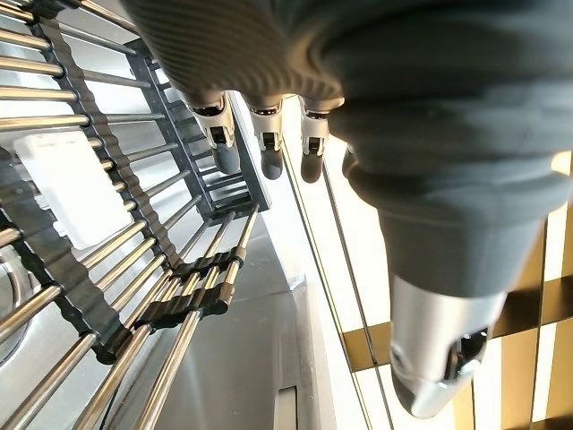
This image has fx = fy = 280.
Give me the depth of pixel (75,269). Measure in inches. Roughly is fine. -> About 6in.
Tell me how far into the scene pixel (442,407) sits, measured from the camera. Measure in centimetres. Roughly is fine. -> About 9cm.
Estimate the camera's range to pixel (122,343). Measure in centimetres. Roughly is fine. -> About 16cm.
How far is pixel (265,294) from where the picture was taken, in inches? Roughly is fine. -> About 16in.
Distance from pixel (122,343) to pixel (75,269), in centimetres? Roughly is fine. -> About 5cm.
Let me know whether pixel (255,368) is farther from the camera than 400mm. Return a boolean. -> False
